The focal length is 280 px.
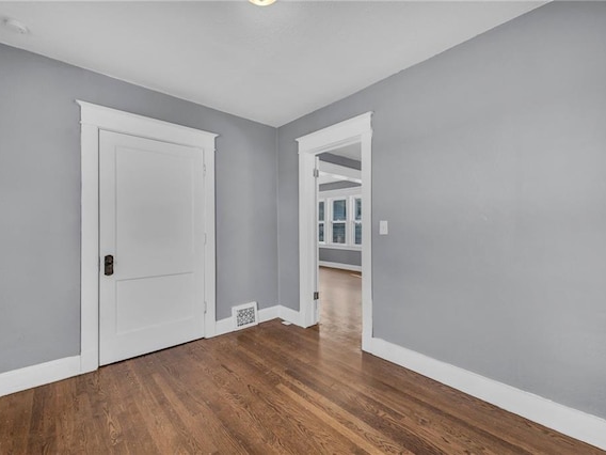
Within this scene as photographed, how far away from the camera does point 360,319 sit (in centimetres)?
383

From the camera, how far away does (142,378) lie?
2348 mm

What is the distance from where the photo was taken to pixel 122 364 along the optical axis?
2568 mm

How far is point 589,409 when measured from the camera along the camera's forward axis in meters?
1.69

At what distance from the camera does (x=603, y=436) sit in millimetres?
1624

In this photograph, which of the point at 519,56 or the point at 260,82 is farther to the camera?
the point at 260,82

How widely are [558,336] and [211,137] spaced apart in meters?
3.50

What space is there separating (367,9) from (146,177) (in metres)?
2.38

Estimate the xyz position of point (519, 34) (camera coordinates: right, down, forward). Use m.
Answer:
(1.46, -1.30, 1.94)

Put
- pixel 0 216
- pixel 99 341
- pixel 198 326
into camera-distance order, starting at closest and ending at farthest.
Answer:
pixel 0 216 < pixel 99 341 < pixel 198 326

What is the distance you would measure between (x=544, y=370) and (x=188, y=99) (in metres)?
3.87

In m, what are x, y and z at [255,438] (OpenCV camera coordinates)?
(-0.29, 1.27, 1.70)

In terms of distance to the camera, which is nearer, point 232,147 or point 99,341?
point 99,341

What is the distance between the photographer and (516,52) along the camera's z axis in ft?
6.39

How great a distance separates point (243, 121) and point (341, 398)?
3.21 m

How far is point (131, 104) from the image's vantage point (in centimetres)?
273

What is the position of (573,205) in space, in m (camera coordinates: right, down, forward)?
(1.63, -0.13, 1.74)

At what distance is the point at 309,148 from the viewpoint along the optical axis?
3.47 m

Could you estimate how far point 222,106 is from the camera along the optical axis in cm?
327

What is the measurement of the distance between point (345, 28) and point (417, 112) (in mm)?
944

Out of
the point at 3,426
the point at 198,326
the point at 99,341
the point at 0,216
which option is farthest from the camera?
the point at 198,326

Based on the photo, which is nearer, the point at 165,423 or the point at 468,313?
the point at 165,423

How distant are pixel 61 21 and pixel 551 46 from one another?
3.25m
